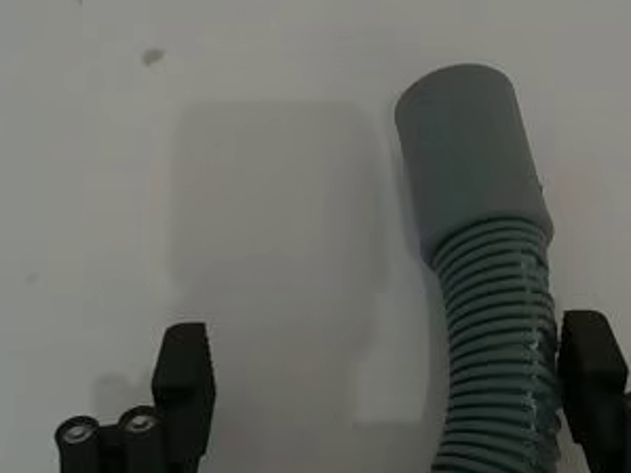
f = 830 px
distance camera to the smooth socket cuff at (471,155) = 161 mm
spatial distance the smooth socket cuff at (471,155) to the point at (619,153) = 46 mm
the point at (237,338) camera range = 171 mm
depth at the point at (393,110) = 193 mm
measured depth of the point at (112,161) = 190 mm
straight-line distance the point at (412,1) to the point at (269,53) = 38 mm
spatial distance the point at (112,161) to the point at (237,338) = 52 mm
